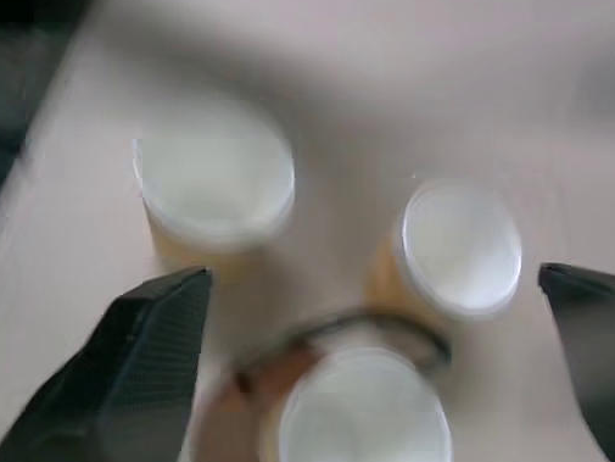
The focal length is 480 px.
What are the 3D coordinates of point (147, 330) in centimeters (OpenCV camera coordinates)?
(-2.3, 1.5, 7.0)

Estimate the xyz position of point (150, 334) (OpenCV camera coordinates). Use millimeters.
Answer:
(-23, 15, 71)

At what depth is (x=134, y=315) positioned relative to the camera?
2.85 inches

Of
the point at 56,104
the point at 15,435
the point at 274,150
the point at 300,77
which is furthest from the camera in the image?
the point at 300,77

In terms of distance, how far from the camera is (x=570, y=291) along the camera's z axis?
8.9cm

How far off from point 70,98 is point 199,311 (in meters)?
0.271

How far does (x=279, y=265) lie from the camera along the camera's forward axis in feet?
1.008

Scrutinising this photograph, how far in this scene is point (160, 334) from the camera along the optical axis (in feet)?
0.244

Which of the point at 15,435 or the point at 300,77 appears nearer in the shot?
the point at 15,435

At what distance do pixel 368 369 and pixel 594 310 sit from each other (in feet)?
0.480

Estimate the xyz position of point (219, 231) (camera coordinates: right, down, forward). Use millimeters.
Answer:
(-40, 0, 223)

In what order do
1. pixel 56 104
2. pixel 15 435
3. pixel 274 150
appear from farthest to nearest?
pixel 56 104 → pixel 274 150 → pixel 15 435

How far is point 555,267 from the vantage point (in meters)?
0.097

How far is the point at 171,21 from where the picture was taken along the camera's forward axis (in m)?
0.359

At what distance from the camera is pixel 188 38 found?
35.8 centimetres

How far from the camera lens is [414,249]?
260 mm

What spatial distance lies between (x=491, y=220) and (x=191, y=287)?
0.221 metres

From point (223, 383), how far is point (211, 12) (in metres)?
0.276

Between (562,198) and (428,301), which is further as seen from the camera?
(562,198)

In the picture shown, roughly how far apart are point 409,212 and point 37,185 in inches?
8.44

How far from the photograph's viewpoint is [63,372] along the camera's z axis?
0.210 feet

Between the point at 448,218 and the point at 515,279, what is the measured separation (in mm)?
51

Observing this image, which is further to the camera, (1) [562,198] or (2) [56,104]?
(1) [562,198]
